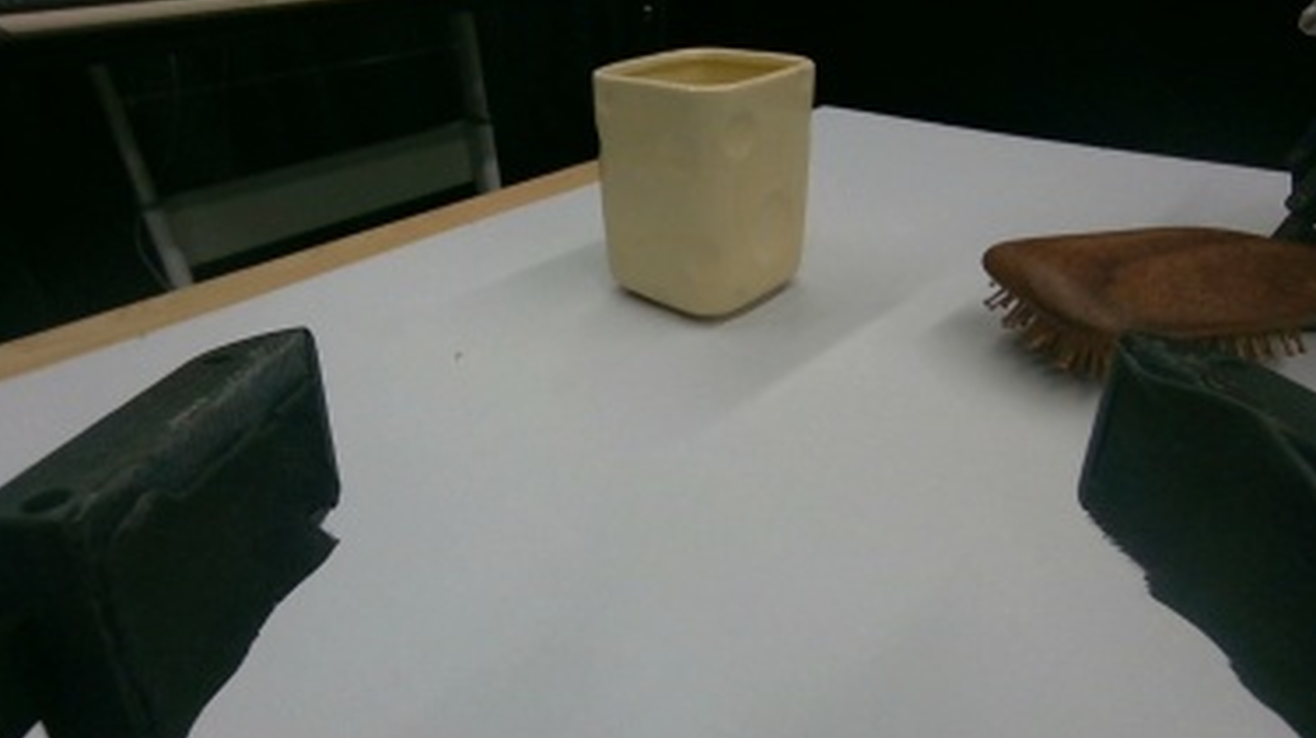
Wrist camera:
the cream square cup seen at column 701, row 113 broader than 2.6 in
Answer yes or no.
Yes.
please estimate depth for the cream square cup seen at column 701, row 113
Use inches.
12.2
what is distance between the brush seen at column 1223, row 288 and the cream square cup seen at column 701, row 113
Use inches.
8.8
